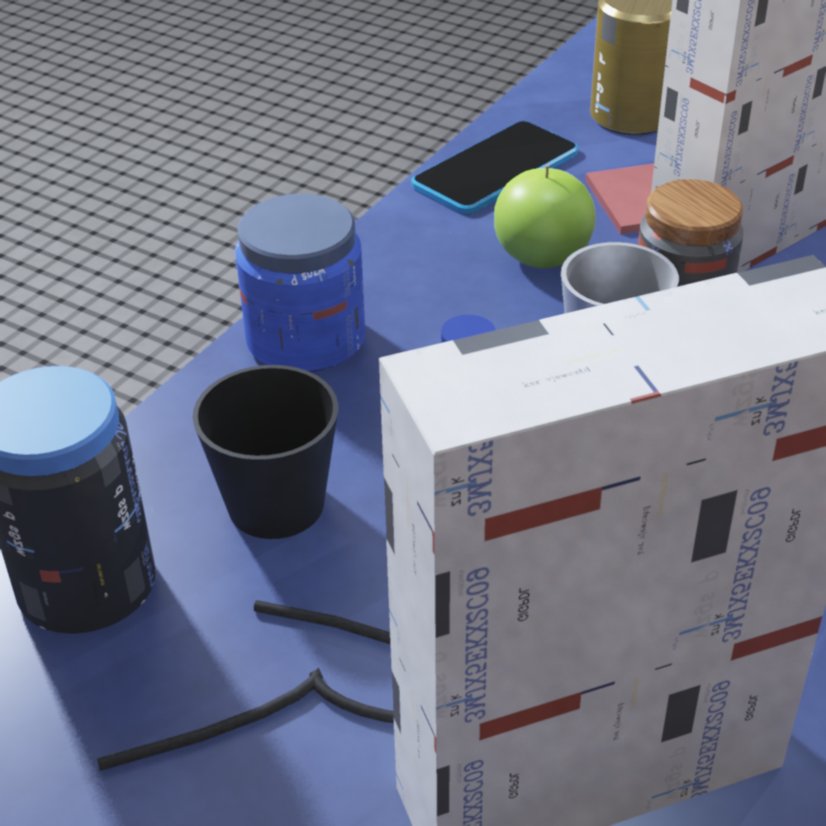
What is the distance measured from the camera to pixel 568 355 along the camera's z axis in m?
0.519

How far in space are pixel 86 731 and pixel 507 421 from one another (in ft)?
1.175

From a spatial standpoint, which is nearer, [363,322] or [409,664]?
[409,664]

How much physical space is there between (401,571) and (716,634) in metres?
0.148

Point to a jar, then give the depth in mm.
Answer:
(301,282), 903 mm

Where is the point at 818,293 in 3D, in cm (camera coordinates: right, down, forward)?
(16.1, -4.7, 54.6)

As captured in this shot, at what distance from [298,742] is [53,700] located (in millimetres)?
138

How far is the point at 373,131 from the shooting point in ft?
8.532

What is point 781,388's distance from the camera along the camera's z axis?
52.2cm

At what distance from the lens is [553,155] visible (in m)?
1.161

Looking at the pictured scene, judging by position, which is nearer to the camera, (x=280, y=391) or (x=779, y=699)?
(x=779, y=699)

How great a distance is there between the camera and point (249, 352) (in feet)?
3.205

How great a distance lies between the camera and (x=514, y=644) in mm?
563

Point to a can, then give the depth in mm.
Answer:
[629, 64], 1156 mm

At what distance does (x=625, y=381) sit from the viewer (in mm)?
507

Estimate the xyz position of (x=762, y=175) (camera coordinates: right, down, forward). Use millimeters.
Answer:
(251, -170, 990)

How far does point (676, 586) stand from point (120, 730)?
12.65 inches

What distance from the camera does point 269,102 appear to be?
2694mm

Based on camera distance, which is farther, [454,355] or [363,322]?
[363,322]
